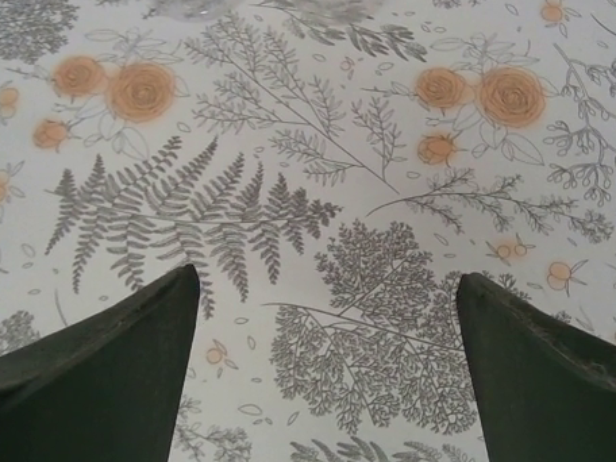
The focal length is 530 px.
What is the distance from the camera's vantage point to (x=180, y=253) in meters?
0.287

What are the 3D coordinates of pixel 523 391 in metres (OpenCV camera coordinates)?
(0.040, 0.030, 0.098)

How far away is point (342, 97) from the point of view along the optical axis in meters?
0.306

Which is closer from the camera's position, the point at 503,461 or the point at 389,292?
the point at 503,461

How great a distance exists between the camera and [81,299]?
0.929ft

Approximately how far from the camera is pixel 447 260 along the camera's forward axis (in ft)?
0.908

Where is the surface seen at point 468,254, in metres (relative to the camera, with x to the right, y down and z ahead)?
(0.085, 0.012, 0.277)

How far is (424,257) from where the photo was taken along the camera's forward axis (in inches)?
10.95

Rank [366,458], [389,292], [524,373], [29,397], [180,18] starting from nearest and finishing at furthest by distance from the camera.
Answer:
[29,397]
[524,373]
[366,458]
[389,292]
[180,18]

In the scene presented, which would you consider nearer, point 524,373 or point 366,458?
point 524,373

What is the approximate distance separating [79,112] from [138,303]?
0.236 m

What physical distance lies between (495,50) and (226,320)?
0.220 meters

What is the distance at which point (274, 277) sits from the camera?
0.280 metres

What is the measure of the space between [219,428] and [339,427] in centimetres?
5.8

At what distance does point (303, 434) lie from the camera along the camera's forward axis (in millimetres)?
259

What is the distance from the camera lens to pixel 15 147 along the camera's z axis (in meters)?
0.310

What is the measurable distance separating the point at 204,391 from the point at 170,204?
100mm

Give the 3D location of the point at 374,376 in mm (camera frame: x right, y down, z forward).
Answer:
(33, 72, 264)

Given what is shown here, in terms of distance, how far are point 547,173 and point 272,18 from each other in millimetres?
188

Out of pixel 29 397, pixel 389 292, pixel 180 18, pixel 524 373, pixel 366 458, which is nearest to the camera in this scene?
pixel 29 397

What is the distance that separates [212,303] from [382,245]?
0.308ft

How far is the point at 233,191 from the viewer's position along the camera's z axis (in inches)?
11.59
